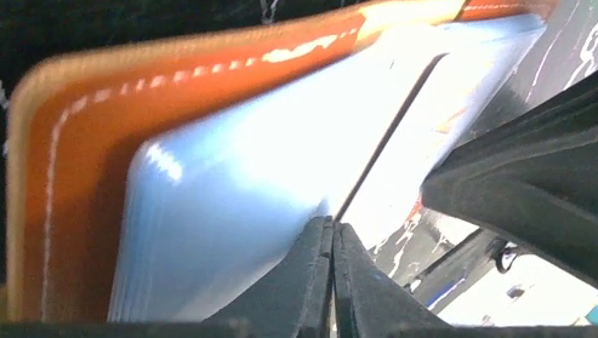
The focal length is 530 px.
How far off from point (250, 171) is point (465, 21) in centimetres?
6.9

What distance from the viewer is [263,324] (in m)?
0.077

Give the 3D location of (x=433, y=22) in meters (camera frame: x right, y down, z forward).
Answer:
(0.031, -0.034, 0.118)

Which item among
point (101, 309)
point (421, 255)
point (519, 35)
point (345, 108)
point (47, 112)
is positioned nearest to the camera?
point (47, 112)

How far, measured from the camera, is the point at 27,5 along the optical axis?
6.9 centimetres

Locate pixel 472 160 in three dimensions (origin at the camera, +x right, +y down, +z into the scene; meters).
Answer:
(0.057, -0.003, 0.167)

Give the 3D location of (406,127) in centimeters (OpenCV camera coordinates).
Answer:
(2.9, -1.1, 14.0)

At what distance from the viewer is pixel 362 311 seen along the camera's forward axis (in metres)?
0.081

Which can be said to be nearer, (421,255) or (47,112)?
(47,112)

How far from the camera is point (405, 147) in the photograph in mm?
150

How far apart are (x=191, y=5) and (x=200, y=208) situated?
33 mm

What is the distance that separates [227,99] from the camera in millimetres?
85

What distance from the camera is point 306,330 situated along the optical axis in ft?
0.240

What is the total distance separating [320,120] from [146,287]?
0.045 m

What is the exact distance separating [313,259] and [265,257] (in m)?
0.020

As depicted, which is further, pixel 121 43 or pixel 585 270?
pixel 585 270

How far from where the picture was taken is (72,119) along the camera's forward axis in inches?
2.70

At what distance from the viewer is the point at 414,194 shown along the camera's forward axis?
0.615 ft

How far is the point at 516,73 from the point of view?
20.1 centimetres

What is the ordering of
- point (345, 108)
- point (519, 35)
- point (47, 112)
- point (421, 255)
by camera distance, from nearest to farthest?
1. point (47, 112)
2. point (345, 108)
3. point (519, 35)
4. point (421, 255)

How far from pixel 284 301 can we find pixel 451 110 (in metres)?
0.092

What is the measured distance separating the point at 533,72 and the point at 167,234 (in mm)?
182
